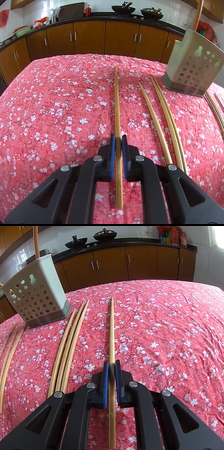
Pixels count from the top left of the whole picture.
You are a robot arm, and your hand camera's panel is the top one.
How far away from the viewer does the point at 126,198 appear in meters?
0.084

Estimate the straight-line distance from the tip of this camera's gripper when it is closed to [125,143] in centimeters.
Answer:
3.3

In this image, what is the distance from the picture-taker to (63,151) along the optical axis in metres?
0.114

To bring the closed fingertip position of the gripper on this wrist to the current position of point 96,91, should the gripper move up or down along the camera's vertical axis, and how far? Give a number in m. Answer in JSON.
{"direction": "up", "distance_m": 0.073}

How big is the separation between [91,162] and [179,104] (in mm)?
194

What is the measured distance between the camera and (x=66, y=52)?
111.0 cm

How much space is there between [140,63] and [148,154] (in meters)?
0.245

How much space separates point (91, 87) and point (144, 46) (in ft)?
4.058

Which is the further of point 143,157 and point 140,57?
point 140,57

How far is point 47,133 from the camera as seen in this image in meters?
0.127

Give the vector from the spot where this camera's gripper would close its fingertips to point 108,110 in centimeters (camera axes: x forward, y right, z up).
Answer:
(2.9, -1.1, 3.7)

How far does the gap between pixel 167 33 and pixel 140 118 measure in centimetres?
136.0

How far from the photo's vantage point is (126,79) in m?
0.216

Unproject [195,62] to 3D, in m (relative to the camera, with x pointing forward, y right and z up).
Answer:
(0.142, 0.160, 0.098)

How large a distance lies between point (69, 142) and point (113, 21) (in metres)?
1.254

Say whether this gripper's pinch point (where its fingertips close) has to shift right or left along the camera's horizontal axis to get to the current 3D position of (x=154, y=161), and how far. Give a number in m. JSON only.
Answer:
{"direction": "right", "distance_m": 0.044}

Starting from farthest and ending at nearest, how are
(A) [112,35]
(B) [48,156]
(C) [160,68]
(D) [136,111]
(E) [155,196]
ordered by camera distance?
(A) [112,35] → (C) [160,68] → (D) [136,111] → (B) [48,156] → (E) [155,196]

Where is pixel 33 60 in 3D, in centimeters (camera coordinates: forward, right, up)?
(29.2, -30.7, 19.8)

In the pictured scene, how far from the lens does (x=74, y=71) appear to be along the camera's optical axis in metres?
0.227

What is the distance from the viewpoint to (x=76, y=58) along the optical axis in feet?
0.899

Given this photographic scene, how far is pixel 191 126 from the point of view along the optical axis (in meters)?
0.149

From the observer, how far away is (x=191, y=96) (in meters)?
0.205

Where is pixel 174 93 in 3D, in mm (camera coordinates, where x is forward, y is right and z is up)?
(203, 137, 43)

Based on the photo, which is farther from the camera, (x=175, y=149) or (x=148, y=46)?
(x=148, y=46)

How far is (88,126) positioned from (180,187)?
125 mm

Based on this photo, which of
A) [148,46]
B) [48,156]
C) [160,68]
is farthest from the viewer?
[148,46]

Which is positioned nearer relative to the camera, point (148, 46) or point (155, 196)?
point (155, 196)
